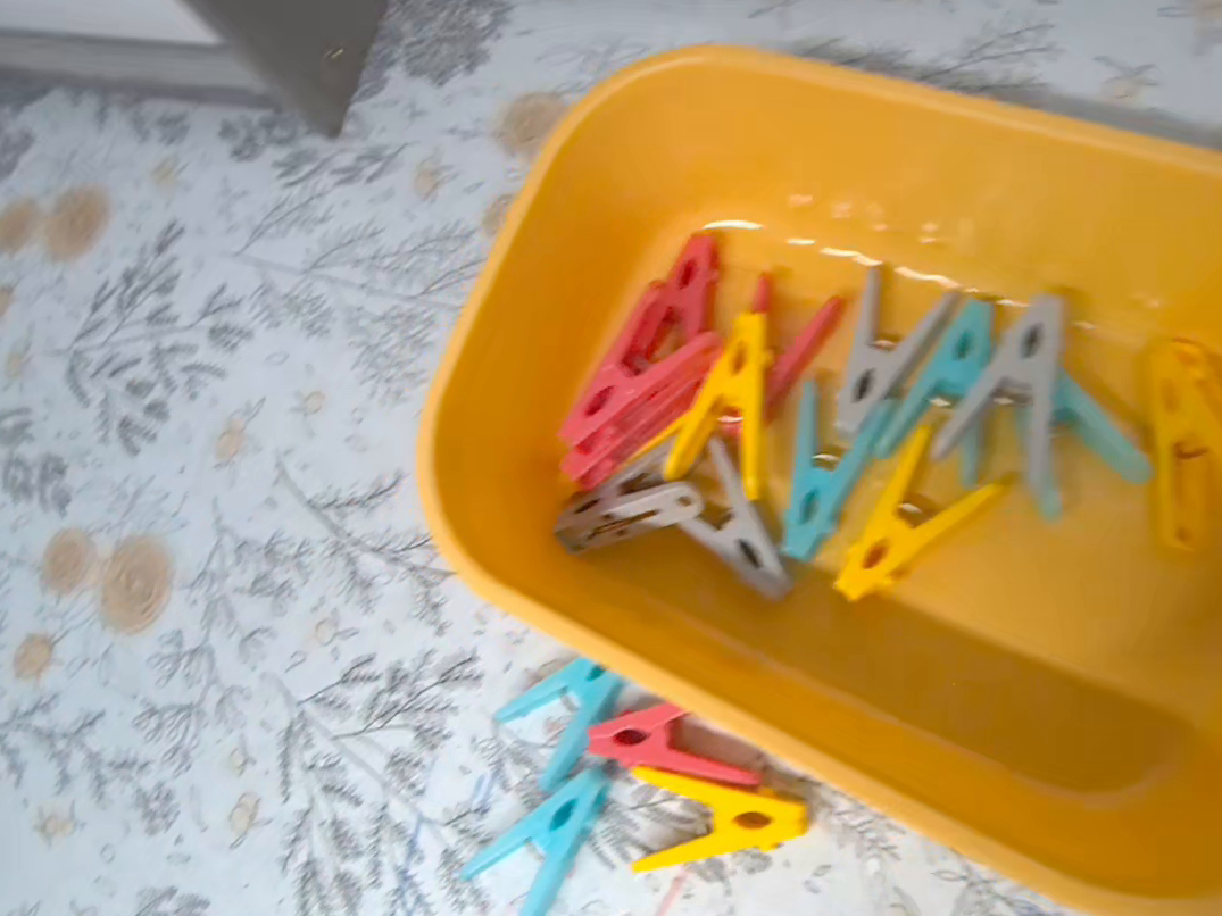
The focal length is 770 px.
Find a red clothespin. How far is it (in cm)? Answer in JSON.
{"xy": [671, 311], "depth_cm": 27.3}
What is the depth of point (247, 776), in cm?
29.0
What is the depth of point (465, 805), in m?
0.268
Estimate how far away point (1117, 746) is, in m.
0.220
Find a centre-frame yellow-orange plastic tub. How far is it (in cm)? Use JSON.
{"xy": [1119, 714], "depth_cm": 22.2}
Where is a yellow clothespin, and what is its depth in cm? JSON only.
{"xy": [755, 817], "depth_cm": 23.8}
